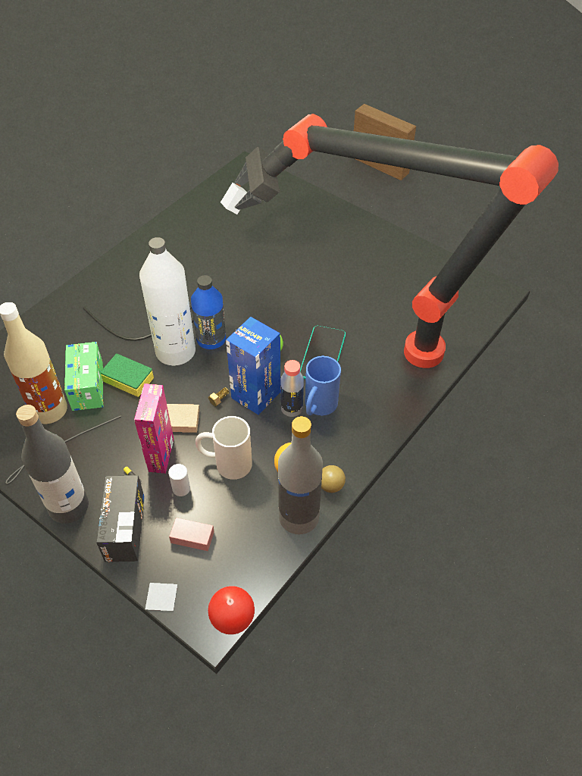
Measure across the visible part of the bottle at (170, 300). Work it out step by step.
True size ≈ 8.6 cm
Opposite edges: (145, 305), (187, 297)
Size in the image = √((187 − 145)² + (305 − 297)²) = 43 px
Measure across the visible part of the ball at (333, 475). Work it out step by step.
True size ≈ 5.0 cm
Opposite edges: (333, 465), (333, 492)
Size in the image = 492 − 465 = 27 px
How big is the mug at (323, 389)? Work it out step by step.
True size ≈ 12.1 cm
Opposite edges: (323, 356), (323, 414)
Size in the image = 414 − 356 = 58 px
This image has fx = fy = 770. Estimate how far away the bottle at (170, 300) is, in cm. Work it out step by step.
Distance = focal length × true size / size in the image = 770 × 8.6 / 43 = 154.0 cm
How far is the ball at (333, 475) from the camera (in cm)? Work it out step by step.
Distance = focal length × true size / size in the image = 770 × 5.0 / 27 = 142.6 cm
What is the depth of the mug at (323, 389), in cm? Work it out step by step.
Distance = focal length × true size / size in the image = 770 × 12.1 / 58 = 160.6 cm
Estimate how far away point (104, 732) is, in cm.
193.0
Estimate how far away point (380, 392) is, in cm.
163.5
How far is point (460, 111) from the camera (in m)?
3.592
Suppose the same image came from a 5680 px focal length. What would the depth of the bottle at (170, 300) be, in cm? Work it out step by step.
Distance = focal length × true size / size in the image = 5680 × 8.6 / 43 = 1136.0 cm
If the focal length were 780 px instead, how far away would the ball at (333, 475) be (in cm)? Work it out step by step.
Distance = focal length × true size / size in the image = 780 × 5.0 / 27 = 144.4 cm
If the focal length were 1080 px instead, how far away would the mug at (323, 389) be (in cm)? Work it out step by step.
Distance = focal length × true size / size in the image = 1080 × 12.1 / 58 = 225.3 cm
